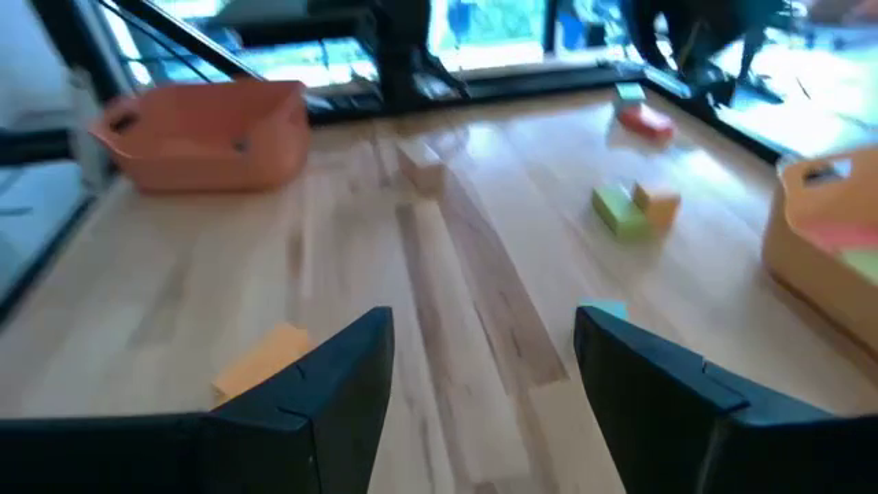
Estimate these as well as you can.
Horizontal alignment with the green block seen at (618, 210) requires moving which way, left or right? right
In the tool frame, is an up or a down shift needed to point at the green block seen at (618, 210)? down
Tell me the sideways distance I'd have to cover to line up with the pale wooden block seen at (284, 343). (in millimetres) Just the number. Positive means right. -119
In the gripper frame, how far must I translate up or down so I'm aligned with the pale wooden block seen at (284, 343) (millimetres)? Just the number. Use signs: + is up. -107
